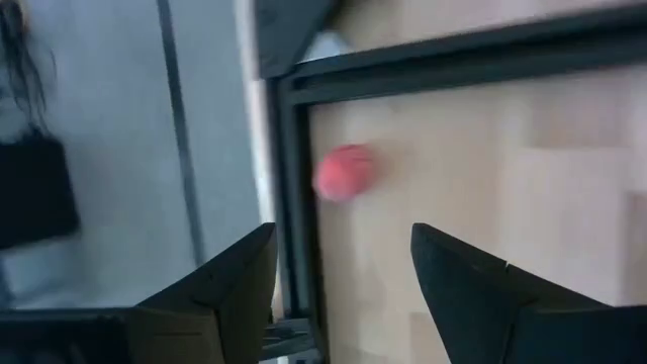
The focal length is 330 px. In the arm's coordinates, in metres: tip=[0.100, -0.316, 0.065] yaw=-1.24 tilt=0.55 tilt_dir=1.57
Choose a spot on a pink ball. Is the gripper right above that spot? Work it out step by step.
Pink ball: pixel (345, 176)
Where the gripper would land: (412, 195)
Offset right in the image ≈ -0.027 m
Offset up in the image ≈ 0.011 m
Image right, in the arm's axes = (cos(yaw), sin(yaw)) = (cos(-1.24), sin(-1.24)) = (0.325, -0.946)
Image up, in the arm's axes = (-sin(yaw), cos(yaw)) = (0.946, 0.325)
Move = offset right * image right + offset up * image up = -0.027 * (0.325, -0.946) + 0.011 * (0.946, 0.325) = (0.002, 0.029) m
New position = tip + move = (0.100, -0.316) + (0.002, 0.029) = (0.102, -0.287) m
Length of the move = sqrt(0.002^2 + 0.029^2) = 0.029 m
Lined up (within 0.02 m)? 0.029 >= 0.02, so no
